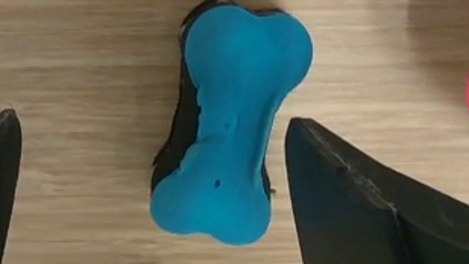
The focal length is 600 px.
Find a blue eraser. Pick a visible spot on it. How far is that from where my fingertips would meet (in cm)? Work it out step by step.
Where the fingertips would meet: pixel (158, 126), depth ~ 14.9 cm
Blue eraser: pixel (246, 58), depth ~ 16.6 cm
Forward = object depth - fingertip depth = 16.6 - 14.9 = 1.7 cm
Right of the fingertips ~ 2.4 cm
Down from the fingertips ~ -1.7 cm
Straight-line distance = sqrt(forward**2 + right**2 + down**2) = sqrt(1.7**2 + 2.4**2 + (-1.7)**2) = 3.4 cm
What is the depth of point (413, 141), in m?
0.20
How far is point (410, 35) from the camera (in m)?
0.19
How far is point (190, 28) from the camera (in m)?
0.17
